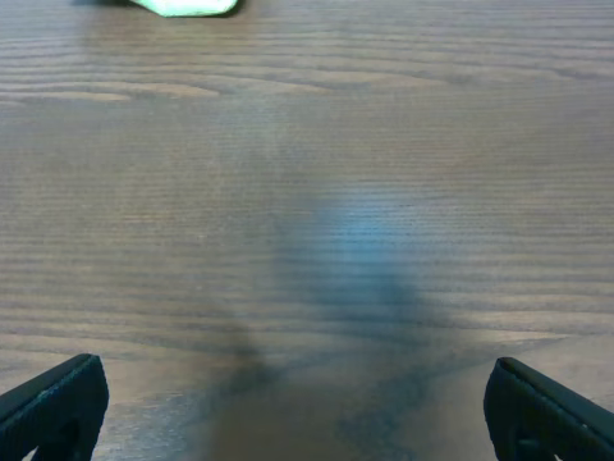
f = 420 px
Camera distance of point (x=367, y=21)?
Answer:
Roughly 13.2 in.
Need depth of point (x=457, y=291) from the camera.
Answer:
Roughly 8.3 in.
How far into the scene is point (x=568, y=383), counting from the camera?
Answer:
Roughly 7.4 in.
